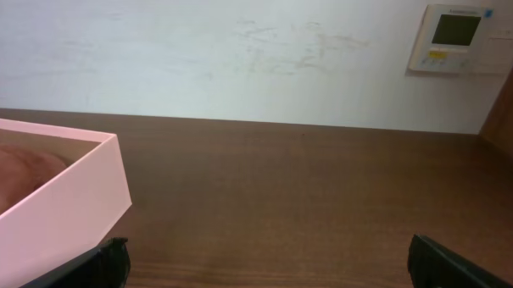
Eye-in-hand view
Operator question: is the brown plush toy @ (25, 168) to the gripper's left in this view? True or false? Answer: True.
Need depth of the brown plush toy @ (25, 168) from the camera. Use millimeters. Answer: That's 293 millimetres.
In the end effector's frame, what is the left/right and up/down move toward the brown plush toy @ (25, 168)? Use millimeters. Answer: Move the gripper 255 millimetres left and 67 millimetres down.
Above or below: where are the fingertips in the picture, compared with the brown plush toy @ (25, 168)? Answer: The fingertips appear below the brown plush toy @ (25, 168) in the picture.
